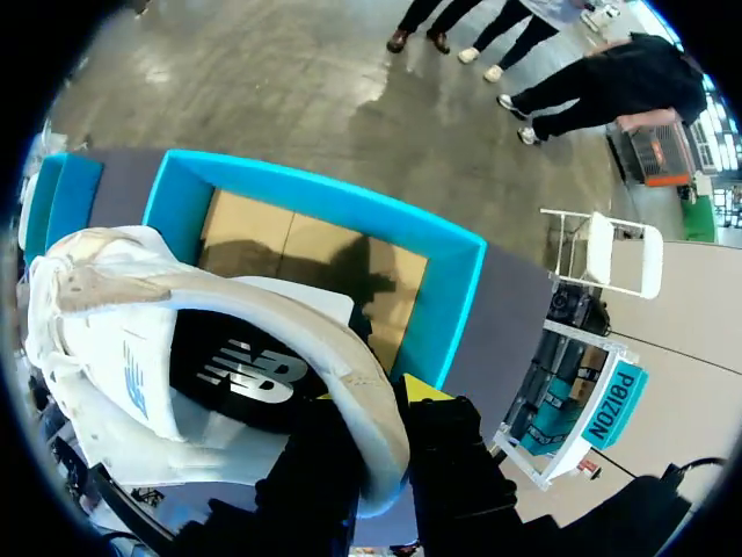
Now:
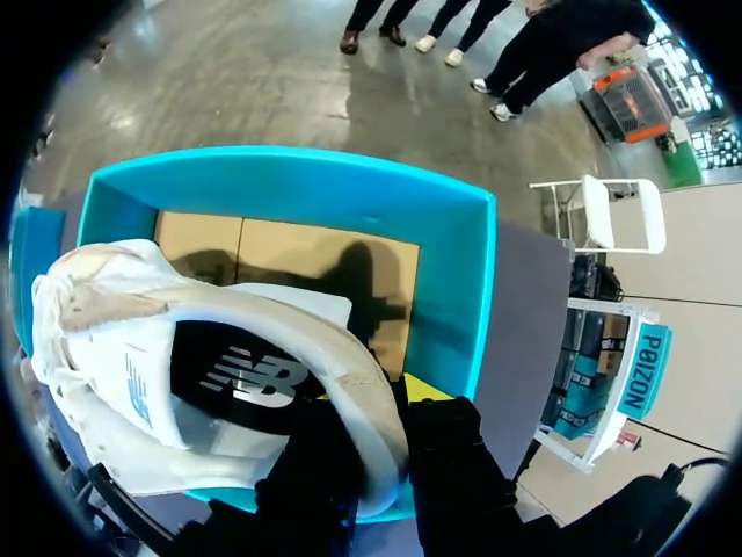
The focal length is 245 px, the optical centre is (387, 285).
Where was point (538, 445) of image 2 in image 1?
[504, 455]
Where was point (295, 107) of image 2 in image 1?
[333, 96]
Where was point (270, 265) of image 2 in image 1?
[309, 254]
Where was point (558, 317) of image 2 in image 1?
[532, 337]
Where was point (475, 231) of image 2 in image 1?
[467, 264]
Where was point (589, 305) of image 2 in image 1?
[572, 333]
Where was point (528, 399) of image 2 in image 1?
[493, 401]
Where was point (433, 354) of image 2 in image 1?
[422, 343]
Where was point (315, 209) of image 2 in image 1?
[355, 222]
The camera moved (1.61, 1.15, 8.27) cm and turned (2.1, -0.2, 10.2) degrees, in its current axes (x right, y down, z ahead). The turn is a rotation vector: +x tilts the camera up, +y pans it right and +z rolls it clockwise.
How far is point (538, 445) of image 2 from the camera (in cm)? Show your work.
Match in image 1: (504, 455)
Lens distortion: too large to triangulate
Depth ≈ 129.1 cm
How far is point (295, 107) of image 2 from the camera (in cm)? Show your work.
Match in image 1: (333, 96)
Lens distortion: too large to triangulate
Depth ≈ 94.9 cm
